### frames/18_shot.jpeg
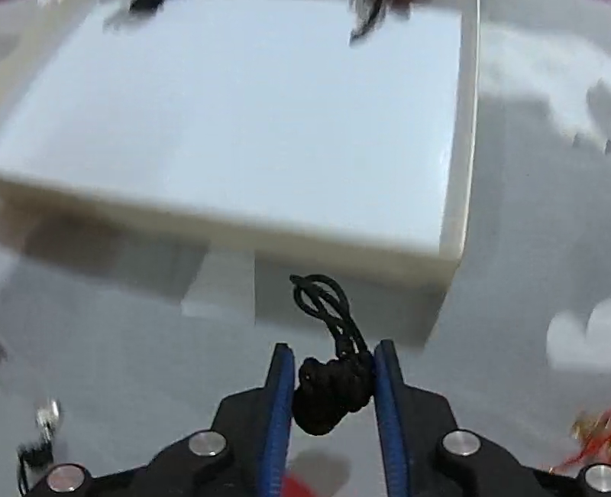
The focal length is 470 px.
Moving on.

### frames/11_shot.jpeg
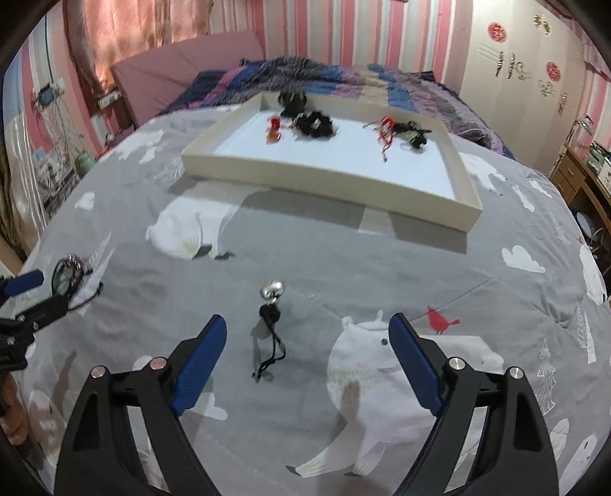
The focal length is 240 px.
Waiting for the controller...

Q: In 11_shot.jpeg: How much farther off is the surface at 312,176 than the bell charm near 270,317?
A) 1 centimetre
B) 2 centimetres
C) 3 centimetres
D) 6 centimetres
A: D
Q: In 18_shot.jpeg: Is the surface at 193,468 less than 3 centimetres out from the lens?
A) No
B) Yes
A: A
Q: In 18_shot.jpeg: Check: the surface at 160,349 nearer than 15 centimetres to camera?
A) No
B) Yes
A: A
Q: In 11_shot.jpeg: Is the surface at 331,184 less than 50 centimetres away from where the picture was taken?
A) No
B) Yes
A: B
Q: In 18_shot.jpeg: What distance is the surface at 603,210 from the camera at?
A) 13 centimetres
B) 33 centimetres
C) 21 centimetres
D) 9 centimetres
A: C
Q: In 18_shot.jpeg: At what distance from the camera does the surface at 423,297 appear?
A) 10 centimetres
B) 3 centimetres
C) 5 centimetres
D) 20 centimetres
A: D
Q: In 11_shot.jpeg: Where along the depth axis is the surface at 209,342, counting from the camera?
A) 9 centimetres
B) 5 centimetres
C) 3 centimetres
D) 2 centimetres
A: A
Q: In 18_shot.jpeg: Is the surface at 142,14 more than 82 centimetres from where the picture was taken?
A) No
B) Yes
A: A
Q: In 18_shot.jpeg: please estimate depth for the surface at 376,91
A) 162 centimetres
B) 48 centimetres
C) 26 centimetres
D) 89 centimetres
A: C
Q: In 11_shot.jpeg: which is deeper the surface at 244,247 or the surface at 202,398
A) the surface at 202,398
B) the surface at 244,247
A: B
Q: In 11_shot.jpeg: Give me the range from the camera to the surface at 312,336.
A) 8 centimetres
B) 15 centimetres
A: B
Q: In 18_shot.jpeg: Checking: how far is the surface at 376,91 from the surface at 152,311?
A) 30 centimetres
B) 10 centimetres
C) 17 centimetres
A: C
